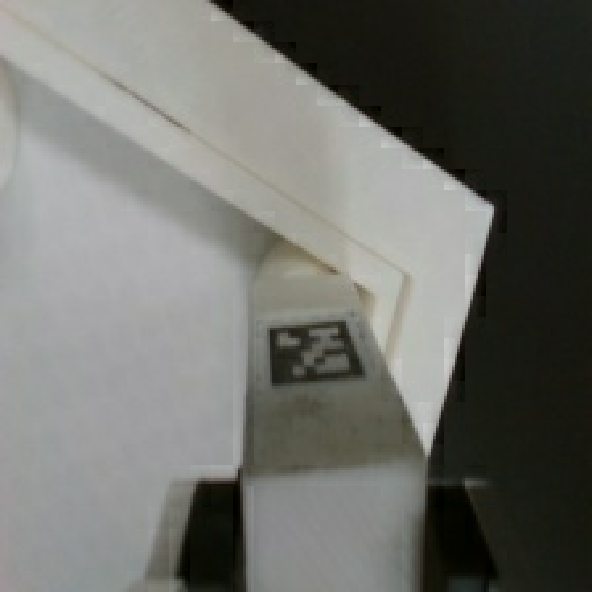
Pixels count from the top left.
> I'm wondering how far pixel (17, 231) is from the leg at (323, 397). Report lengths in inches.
4.8 inches
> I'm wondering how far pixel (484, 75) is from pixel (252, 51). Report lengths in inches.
3.4 inches
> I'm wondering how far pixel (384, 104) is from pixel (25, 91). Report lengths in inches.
4.7 inches
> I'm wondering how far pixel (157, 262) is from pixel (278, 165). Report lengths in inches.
2.1 inches
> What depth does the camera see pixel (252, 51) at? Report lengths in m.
0.115 meters
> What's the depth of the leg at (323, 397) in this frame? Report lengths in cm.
7.5 centimeters
